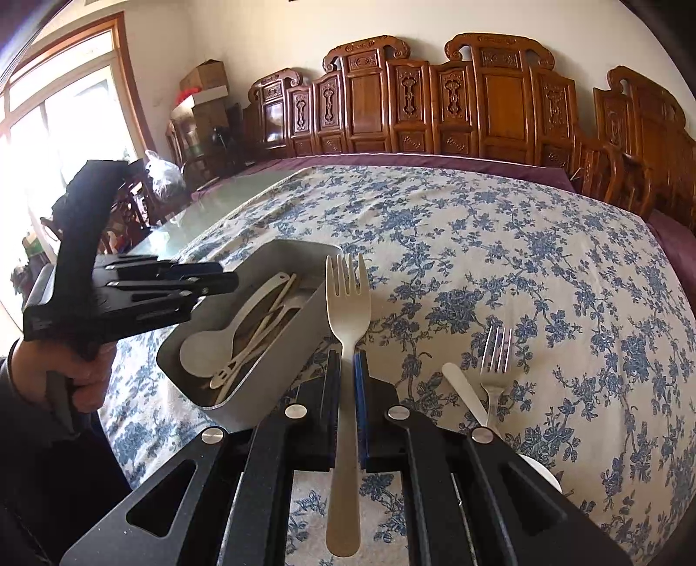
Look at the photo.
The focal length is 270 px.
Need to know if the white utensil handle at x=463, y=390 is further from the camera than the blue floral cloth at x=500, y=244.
No

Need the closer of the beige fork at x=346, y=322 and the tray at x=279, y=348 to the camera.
The beige fork

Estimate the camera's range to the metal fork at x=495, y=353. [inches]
8.3 inches

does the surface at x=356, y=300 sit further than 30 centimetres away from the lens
No

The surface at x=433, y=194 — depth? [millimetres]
475 millimetres

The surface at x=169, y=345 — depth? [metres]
0.226 metres

